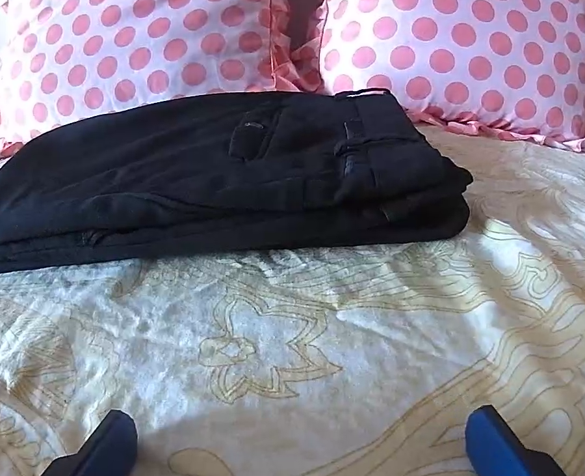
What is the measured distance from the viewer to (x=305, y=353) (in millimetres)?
134

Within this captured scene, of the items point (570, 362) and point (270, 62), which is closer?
point (570, 362)

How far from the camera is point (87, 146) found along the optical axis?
0.295 meters

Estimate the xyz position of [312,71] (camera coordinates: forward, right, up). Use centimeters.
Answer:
(48.5, 2.4, 21.4)

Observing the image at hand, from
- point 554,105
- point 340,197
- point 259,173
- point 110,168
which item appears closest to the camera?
point 340,197

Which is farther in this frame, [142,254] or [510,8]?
[510,8]

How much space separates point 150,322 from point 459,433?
12.0 cm

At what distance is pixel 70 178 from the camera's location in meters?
0.250

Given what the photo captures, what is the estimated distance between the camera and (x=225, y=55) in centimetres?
43.4

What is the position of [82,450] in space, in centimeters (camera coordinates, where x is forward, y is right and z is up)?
(7.7, -5.1, -4.9)

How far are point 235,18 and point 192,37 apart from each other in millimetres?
55

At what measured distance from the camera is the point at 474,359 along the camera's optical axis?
12.7 cm

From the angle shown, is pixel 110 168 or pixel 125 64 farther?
pixel 125 64

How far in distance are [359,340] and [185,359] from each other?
0.062 meters

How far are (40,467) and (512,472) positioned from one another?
0.434 ft

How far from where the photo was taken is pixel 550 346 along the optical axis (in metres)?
0.118

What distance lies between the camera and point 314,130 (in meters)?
0.268

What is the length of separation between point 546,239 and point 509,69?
287 mm

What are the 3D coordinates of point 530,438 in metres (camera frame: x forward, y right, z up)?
(0.091, 0.070, -0.056)

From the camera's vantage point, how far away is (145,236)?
178 mm

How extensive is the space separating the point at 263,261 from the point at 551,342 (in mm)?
129

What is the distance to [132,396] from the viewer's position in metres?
0.117

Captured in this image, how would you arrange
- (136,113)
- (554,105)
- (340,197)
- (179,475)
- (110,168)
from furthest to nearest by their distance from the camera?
(554,105), (136,113), (110,168), (340,197), (179,475)
